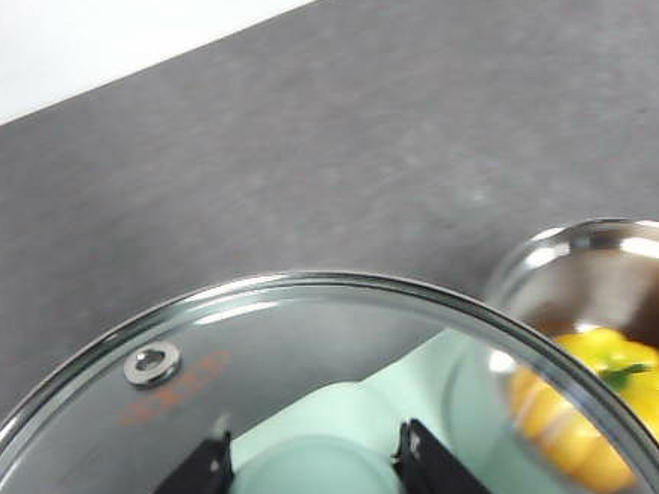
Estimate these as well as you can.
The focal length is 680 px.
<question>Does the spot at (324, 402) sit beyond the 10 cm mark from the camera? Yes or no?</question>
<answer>yes</answer>
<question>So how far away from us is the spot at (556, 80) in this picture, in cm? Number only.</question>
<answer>63.5</answer>
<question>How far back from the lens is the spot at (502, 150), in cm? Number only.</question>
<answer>58.0</answer>
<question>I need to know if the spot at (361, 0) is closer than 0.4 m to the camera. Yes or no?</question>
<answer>no</answer>
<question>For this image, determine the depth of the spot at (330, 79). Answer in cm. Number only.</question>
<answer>62.4</answer>
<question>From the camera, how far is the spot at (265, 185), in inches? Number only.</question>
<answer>21.5</answer>
